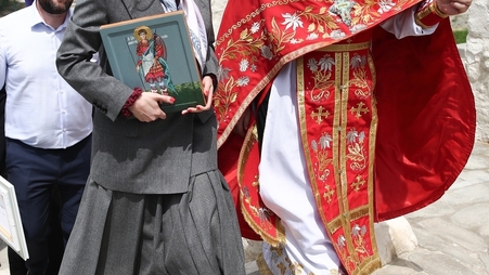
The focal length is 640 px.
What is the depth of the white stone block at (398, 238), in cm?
366.8
